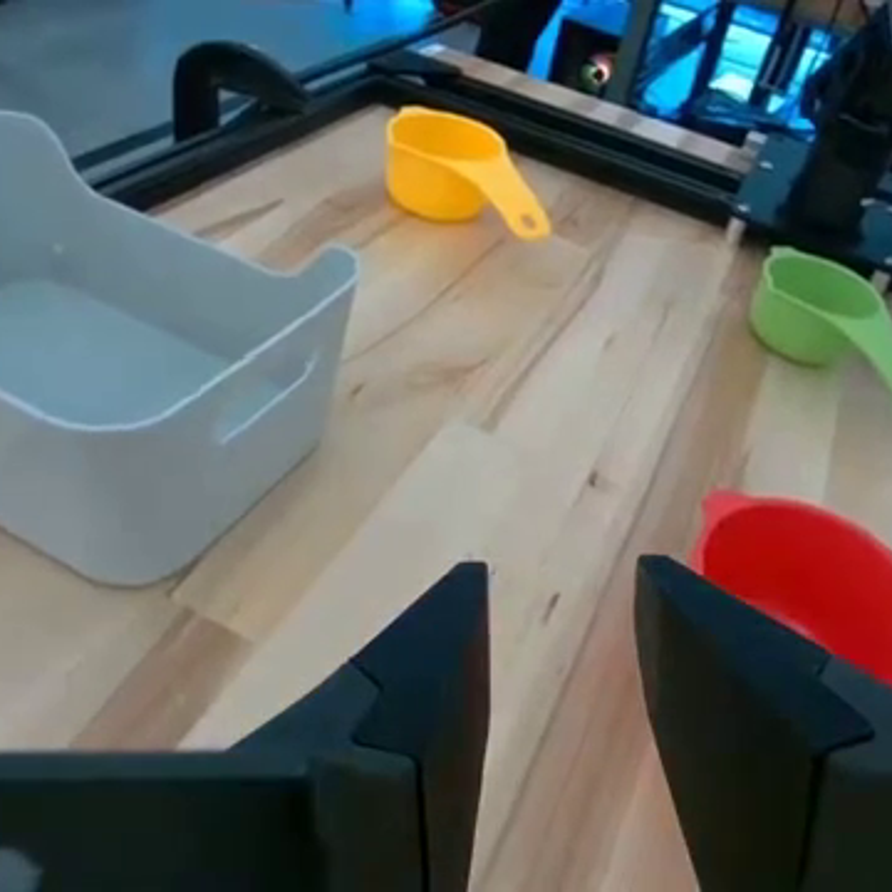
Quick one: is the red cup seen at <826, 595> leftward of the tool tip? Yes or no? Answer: No
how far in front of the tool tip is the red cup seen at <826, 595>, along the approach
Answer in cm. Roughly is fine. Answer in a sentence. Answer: The along-axis distance from the fingertips to the red cup seen at <826, 595> works out to 17 cm.
